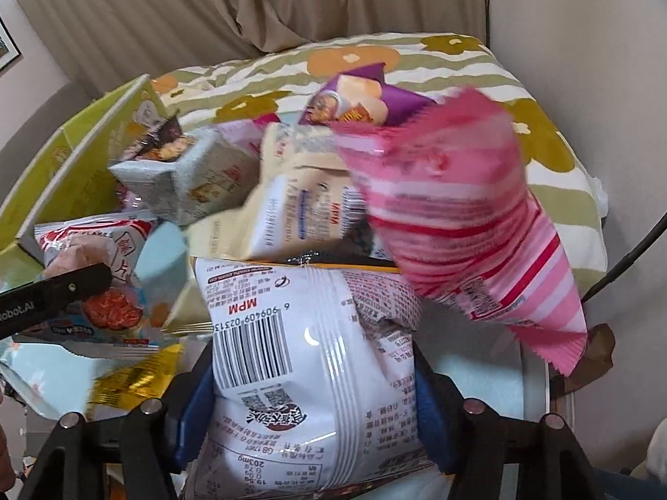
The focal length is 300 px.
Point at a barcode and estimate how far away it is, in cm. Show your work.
Position in the image: (252, 348)
Opposite edges: (243, 323), (257, 382)
Span in the image = sqrt((257 - 243)^2 + (382 - 323)^2) = 61 px
Real span ≈ 2.0 cm
Depth = focal length * real span / span in the image = 300 * 2.0 / 61 = 9.8 cm
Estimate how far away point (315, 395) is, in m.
0.083
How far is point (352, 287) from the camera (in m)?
0.103
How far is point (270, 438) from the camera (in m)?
0.080
